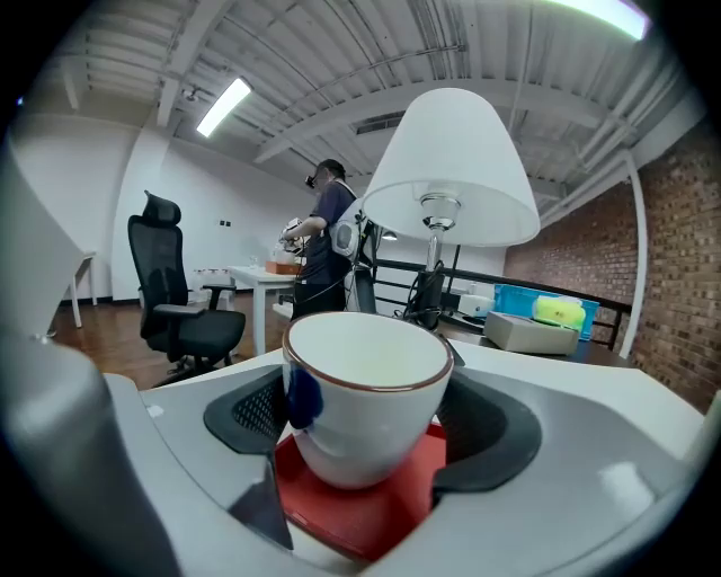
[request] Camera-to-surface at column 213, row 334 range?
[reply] 27 inches
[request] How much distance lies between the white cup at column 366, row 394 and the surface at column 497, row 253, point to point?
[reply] 232 inches
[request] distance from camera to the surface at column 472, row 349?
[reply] 11 inches
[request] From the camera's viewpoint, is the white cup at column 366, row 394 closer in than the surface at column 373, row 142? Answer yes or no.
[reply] yes
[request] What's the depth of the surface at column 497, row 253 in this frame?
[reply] 166 inches
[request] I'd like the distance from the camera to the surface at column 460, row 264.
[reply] 189 inches
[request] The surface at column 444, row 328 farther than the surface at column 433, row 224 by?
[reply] 9 inches
